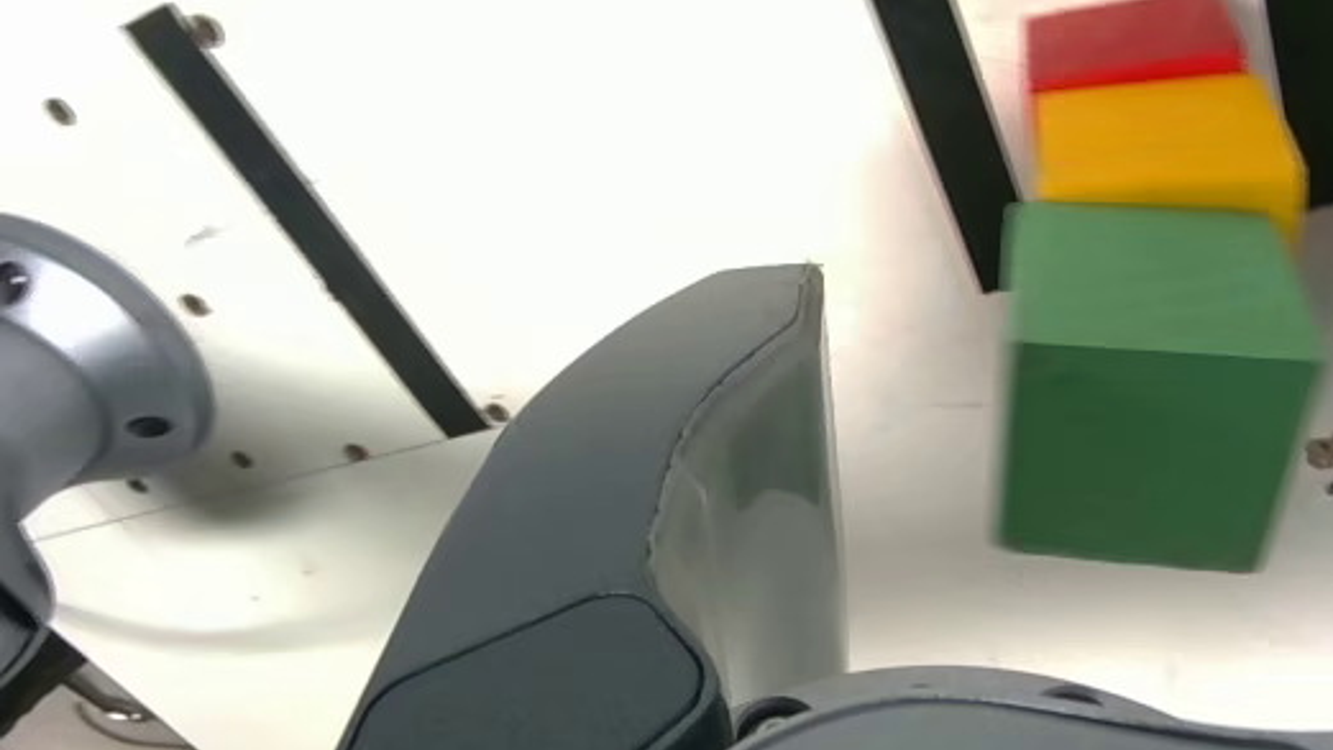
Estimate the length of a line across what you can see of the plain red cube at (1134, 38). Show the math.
Real span ~ 4.0 cm
Edges: (1027, 49), (1233, 28)
Span in pixels = sqrt((1233 - 1027)**2 + (49 - 28)**2) = 207 px
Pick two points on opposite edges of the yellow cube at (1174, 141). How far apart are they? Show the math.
Real span ~ 4.8 cm
Edges: (1036, 118), (1303, 164)
Span in pixels = sqrt((1303 - 1036)**2 + (164 - 118)**2) = 271 px
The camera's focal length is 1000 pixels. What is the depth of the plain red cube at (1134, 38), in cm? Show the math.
Distance from the camera = focal length * real span / span in pixels = 1000 * 4.0 / 207 = 19.3 cm
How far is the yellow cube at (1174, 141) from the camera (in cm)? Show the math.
Distance from the camera = focal length * real span / span in pixels = 1000 * 4.8 / 271 = 17.7 cm
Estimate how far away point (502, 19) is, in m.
0.245
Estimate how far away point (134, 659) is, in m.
0.471
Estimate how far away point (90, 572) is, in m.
0.432
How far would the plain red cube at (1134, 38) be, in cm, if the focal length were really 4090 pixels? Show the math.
Distance from the camera = focal length * real span / span in pixels = 4090 * 4.0 / 207 = 79.0 cm
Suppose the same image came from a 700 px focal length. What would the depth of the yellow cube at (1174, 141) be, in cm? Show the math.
Distance from the camera = focal length * real span / span in pixels = 700 * 4.8 / 271 = 12.4 cm
